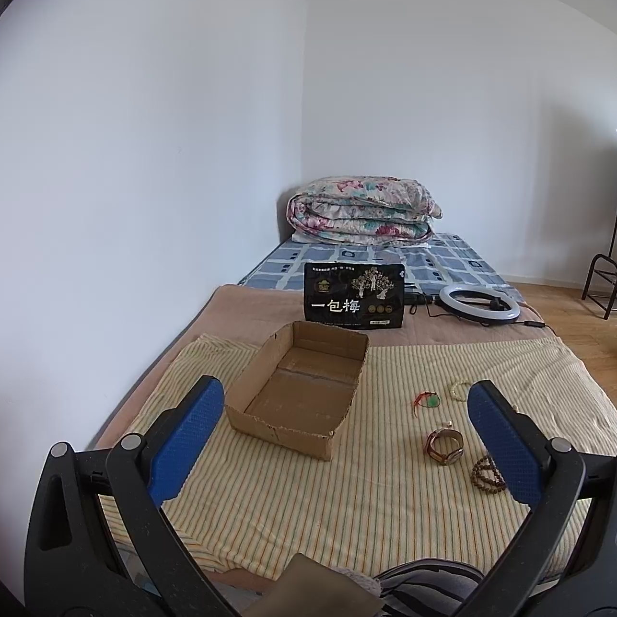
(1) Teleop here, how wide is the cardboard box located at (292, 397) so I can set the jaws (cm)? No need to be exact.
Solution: I'd put it at 18 centimetres.
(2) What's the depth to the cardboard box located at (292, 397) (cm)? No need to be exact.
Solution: Somewhere near 48 centimetres.
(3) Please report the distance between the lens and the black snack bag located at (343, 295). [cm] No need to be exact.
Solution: Maybe 69 centimetres.
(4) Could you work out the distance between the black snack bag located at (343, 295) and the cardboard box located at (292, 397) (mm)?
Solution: The distance is about 286 millimetres.
